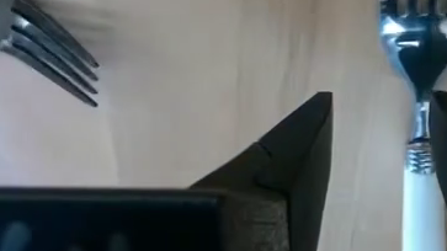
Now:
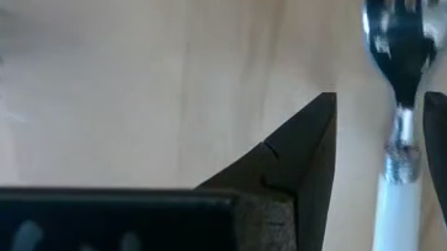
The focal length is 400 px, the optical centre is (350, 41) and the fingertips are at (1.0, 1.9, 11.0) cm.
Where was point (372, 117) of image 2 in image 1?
[397, 114]
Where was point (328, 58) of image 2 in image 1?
[359, 59]
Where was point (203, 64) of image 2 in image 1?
[251, 66]
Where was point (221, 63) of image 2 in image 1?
[265, 65]
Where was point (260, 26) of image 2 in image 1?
[298, 31]
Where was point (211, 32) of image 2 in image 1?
[256, 39]
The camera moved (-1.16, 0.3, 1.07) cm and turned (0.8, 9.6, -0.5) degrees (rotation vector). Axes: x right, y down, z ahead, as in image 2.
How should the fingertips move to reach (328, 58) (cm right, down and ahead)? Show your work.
Same point in image 1: (359, 59)
Lens distortion: small
Without the rotation = (359, 59) rotated by (-0.8, -9.6, 0.5) degrees = (291, 65)
Shift in x = 291 - 328 = -37 px
Pixels from centre = 291 - 350 = -59 px
Depth = (focal length × move right - pixels from centre × move ahead) / shift = (400 × (-1.16) - (-59) × 1.07) / (-37) = (-464 - (-63.13)) / (-37) = -400.87 / (-37) = 10.8 cm
Right of the camera = (x - centre x) × depth / focal length = (328 - 350) × 10.8 / 400 = -0.6 cm
Down from the camera = (y - centre y) × depth / focal length = (58 - 41) × 10.8 / 400 = 0.5 cm
From the fingertips = (right, down, depth) - fingertips = (-0.6, 0.5, 10.8) - (1.0, 1.9, 11.0) = (-1.6, -1.4, -0.2) cm
Is that point where the fingertips would close? maybe
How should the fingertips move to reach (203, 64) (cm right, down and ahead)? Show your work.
Same point in image 1: (251, 66)
Lens distortion: small
Without the rotation = (251, 66) rotated by (-0.8, -9.6, 0.5) degrees = (176, 72)
Shift in x = 176 - 203 = -27 px
Pixels from centre = 176 - 350 = -174 px
Depth = (focal length × move right - pixels from centre × move ahead) / shift = (400 × (-1.16) - (-174) × 1.07) / (-27) = (-464 - (-186.18)) / (-27) = -277.82 / (-27) = 10.3 cm
Right of the camera = (x - centre x) × depth / focal length = (203 - 350) × 10.3 / 400 = -3.8 cm
Down from the camera = (y - centre y) × depth / focal length = (64 - 41) × 10.3 / 400 = 0.6 cm
From the fingertips = (right, down, depth) - fingertips = (-3.8, 0.6, 10.3) - (1.0, 1.9, 11.0) = (-4.8, -1.3, -0.7) cm
Is that point where the fingertips would close? maybe
